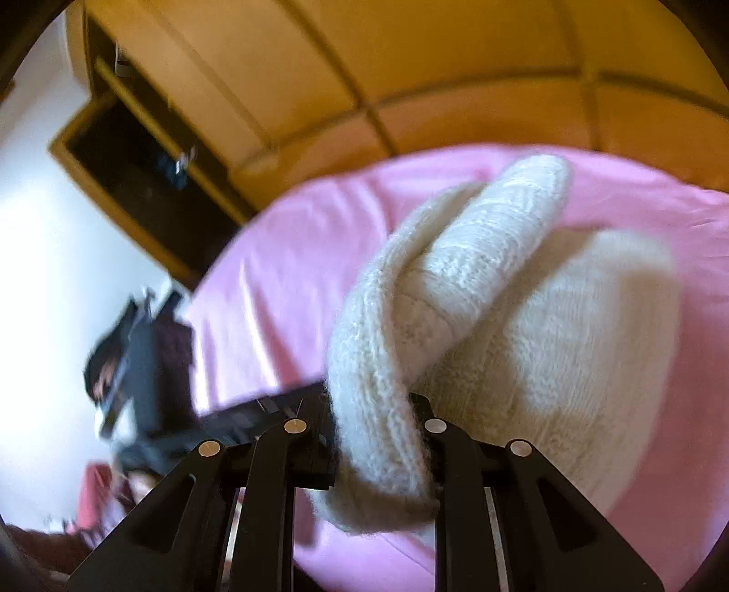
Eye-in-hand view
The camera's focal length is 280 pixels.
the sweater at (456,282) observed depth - 12.6cm
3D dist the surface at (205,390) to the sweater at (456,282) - 42.3cm
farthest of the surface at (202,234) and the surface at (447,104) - the surface at (202,234)
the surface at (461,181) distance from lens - 34.5cm
